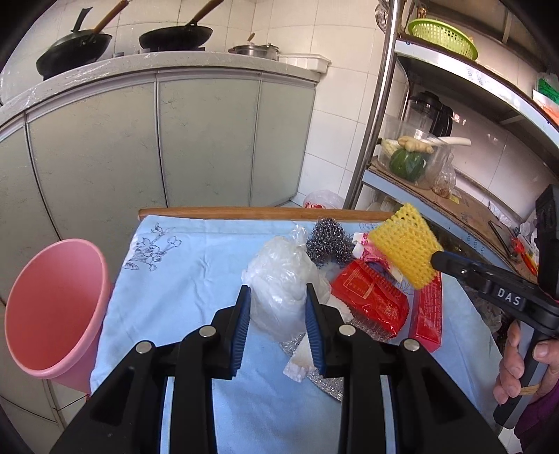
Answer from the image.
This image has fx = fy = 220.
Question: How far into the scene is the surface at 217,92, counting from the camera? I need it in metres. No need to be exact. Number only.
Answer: 0.57

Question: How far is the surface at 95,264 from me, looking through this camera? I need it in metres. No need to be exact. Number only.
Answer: 0.23

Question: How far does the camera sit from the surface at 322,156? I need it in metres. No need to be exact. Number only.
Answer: 1.06

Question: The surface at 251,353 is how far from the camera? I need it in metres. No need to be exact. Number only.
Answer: 0.18

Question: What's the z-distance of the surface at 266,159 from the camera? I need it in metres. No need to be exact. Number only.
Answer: 0.93

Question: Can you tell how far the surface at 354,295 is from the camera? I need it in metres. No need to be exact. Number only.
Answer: 0.21

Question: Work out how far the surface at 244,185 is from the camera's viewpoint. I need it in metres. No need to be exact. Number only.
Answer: 0.92

